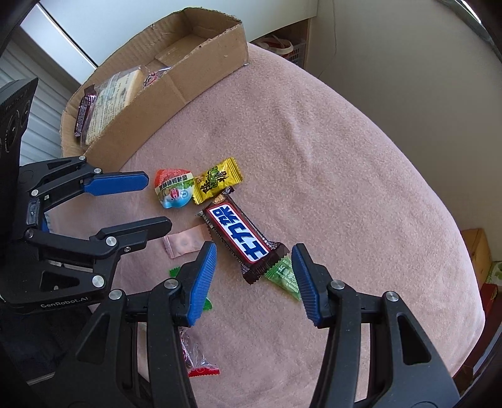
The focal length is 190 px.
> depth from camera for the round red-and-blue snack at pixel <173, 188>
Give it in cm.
16.5 centimeters from the camera.
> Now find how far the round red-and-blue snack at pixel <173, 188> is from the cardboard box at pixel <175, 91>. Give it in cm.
About 10.4 centimeters, straight-line.
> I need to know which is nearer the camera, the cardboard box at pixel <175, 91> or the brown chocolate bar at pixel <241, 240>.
The closer one is the brown chocolate bar.
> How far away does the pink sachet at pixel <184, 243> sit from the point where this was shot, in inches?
I'd say 6.6 inches.
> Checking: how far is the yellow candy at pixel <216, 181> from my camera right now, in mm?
Roughly 168 millimeters.
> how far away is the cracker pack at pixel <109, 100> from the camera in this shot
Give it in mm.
About 170 millimeters.
